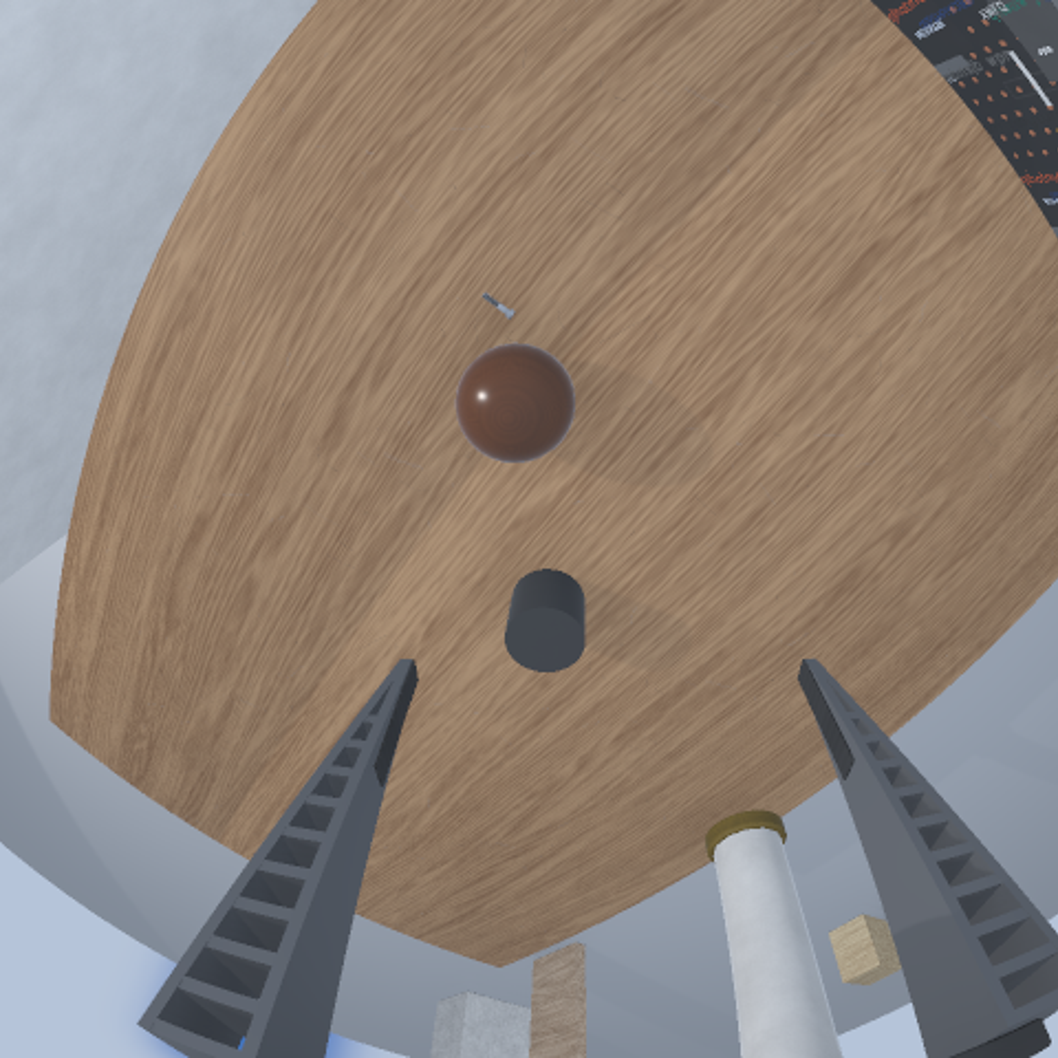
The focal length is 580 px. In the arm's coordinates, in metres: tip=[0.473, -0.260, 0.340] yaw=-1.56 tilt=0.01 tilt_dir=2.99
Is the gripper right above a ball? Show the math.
Ball: at (514, 402)
Where the gripper would land: (592, 421)
Offset right in the picture: about -0.043 m
Offset up in the picture: about 0.029 m
Picture right, in the arm's axes = (cos(yaw), sin(yaw)) = (cos(-1.56), sin(-1.56)) = (0.011, -1.000)
Picture up, in the arm's axes = (-sin(yaw), cos(yaw)) = (1.000, 0.011)
Move = offset right * picture right + offset up * picture up = -0.043 * (0.011, -1.000) + 0.029 * (1.000, 0.011) = (0.029, 0.043) m
Goal = tip + move = (0.473, -0.260) + (0.029, 0.043) = (0.502, -0.217) m
Length of the move = sqrt(0.029^2 + 0.043^2) = 0.052 m
Lined up (within 0.02 m)? 0.052 >= 0.02, so no
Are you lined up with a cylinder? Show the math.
Cylinder: at (545, 622)
Where the gripper would land: (592, 421)
Offset right in the picture: about -0.029 m
Offset up in the picture: about -0.121 m
Picture right, in the arm's axes = (cos(yaw), sin(yaw)) = (cos(-1.56), sin(-1.56)) = (0.011, -1.000)
Picture up, in the arm's axes = (-sin(yaw), cos(yaw)) = (1.000, 0.011)
Move = offset right * picture right + offset up * picture up = -0.029 * (0.011, -1.000) + (-0.121) * (1.000, 0.011) = (-0.121, 0.028) m
Goal = tip + move = (0.473, -0.260) + (-0.121, 0.028) = (0.352, -0.232) m
Length of the move = sqrt((-0.121)^2 + 0.028^2) = 0.124 m
Lined up (within 0.02 m)? 0.124 >= 0.02, so no
